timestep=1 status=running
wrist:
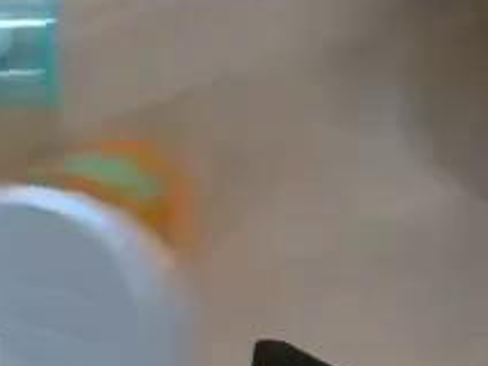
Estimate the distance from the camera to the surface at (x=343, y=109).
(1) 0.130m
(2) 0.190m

2

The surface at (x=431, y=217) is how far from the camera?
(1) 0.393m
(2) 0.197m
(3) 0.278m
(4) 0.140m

2

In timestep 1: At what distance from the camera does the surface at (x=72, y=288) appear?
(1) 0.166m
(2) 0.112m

2

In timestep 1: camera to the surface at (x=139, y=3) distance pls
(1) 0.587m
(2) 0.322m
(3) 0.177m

3

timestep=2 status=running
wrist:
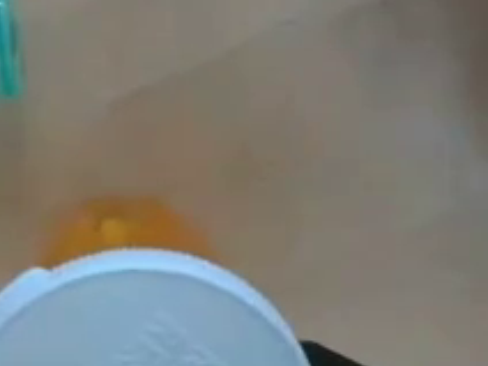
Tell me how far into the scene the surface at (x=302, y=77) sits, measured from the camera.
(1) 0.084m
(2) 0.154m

2

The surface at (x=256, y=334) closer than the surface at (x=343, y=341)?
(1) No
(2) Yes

2

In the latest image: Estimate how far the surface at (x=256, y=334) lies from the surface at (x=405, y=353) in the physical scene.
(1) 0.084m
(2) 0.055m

1

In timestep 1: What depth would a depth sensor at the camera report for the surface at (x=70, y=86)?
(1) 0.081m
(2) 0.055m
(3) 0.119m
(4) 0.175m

4

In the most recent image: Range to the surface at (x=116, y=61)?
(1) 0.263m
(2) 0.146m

2

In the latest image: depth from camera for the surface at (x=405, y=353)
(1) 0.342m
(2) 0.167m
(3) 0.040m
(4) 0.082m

2

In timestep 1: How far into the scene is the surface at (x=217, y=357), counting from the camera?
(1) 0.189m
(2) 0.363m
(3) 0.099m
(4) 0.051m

1

